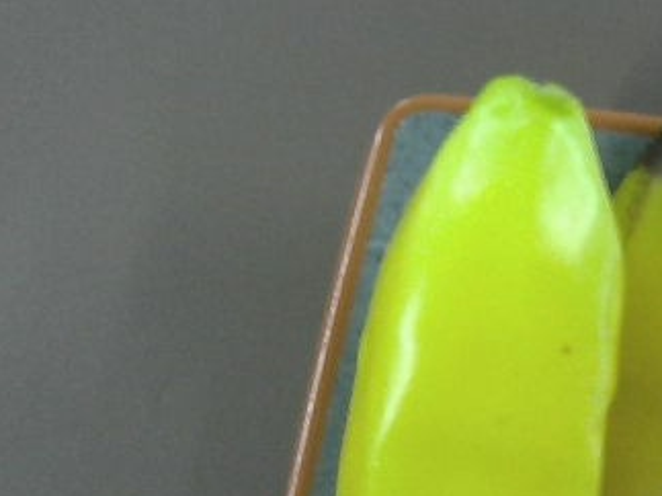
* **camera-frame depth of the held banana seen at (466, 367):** 4.7 inches
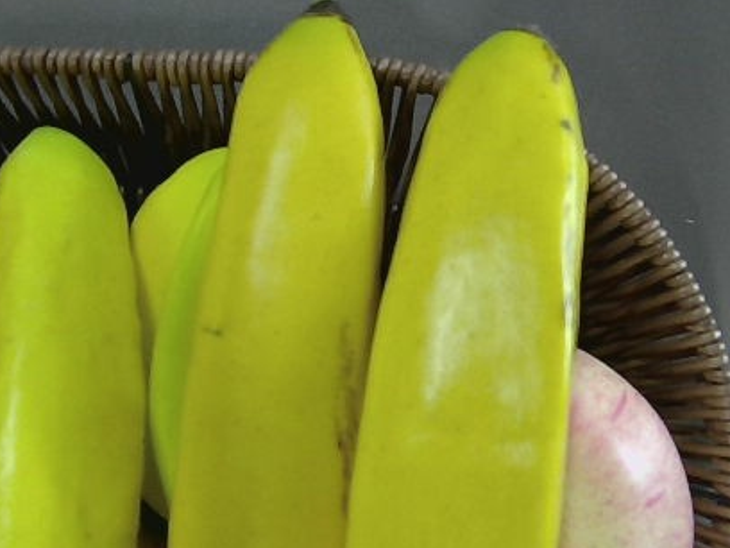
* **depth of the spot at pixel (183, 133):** 9.4 inches
